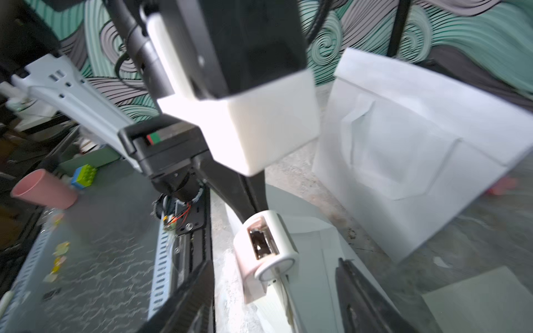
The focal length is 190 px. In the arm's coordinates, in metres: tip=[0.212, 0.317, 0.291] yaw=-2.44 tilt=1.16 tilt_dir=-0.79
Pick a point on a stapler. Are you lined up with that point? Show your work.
Stapler: pixel (267, 254)
Going straight down, the gripper lands at: (274, 273)
Gap right in the image ≈ -0.004 m
Gap up in the image ≈ 0.008 m
Image right, in the arm's axes = (cos(yaw), sin(yaw)) = (cos(-2.44), sin(-2.44)) = (-0.764, -0.645)
Image up, in the arm's axes = (-sin(yaw), cos(yaw)) = (0.645, -0.764)
Move = gap right * image right + gap up * image up = -0.004 * (-0.764, -0.645) + 0.008 * (0.645, -0.764) = (0.008, -0.004) m
New position = tip + move = (0.212, 0.317) + (0.008, -0.004) = (0.220, 0.313) m
Distance to move = sqrt(0.008^2 + (-0.004)^2) = 0.009 m
Lined up (within 0.02 m)? 0.009 < 0.02, so yes
